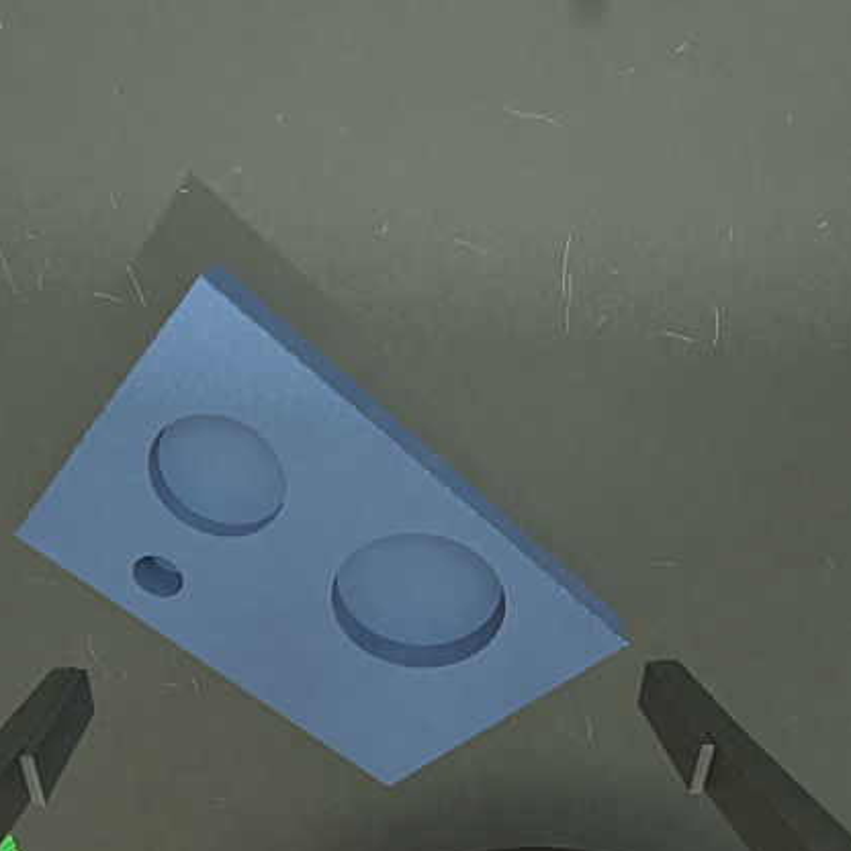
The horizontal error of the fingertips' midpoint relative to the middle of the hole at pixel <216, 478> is 2.0 inches.
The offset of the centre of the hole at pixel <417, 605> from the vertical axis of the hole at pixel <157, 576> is 3.3 inches.
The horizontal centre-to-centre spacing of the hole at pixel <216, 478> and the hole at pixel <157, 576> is 1.8 inches.
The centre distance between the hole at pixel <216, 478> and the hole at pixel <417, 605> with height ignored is 2.8 inches.
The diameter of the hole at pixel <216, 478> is 1.6 inches.
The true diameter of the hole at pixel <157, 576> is 0.7 inches.
